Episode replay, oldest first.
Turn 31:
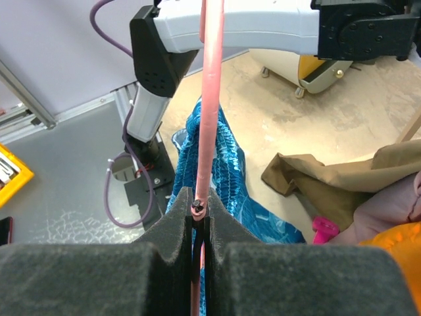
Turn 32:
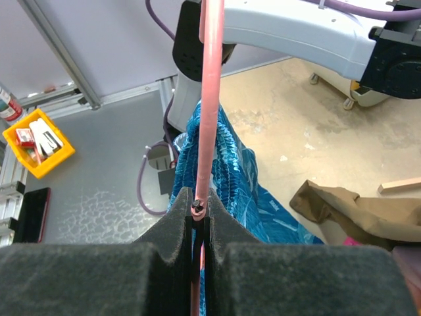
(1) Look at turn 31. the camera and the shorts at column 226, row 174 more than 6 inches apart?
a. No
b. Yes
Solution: b
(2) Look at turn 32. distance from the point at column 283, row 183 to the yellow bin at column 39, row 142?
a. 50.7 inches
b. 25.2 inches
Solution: b
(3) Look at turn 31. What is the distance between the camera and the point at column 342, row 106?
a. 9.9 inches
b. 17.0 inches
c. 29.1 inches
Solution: c
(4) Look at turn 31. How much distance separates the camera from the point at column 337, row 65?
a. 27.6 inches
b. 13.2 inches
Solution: a
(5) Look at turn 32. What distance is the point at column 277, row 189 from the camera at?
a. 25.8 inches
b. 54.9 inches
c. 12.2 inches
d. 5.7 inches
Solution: a
